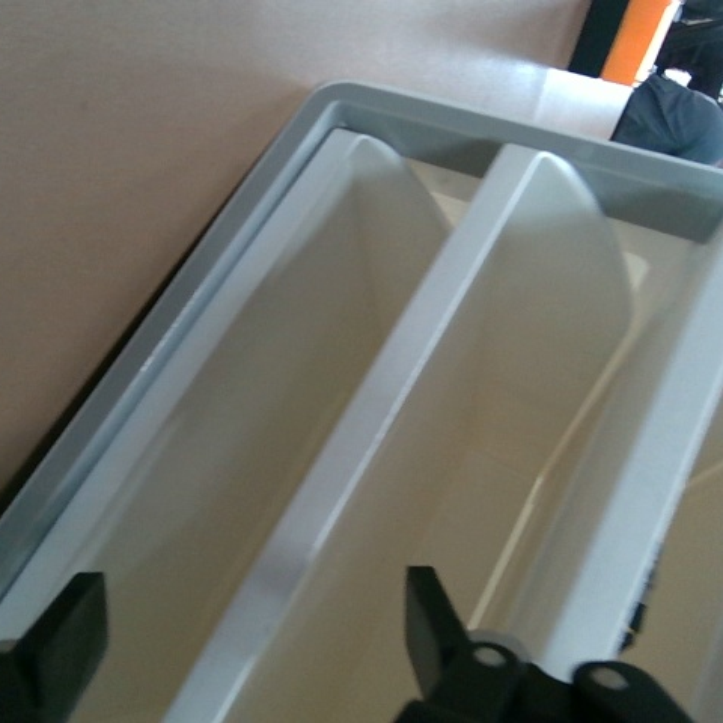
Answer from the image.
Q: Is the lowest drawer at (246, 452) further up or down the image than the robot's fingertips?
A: Up
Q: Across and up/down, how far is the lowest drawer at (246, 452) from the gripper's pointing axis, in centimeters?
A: Left by 0.8 cm and up by 2.6 cm
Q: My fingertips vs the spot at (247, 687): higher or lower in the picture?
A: Higher
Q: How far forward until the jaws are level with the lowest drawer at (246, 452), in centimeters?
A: 5.4 cm
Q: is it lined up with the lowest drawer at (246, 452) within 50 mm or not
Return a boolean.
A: True
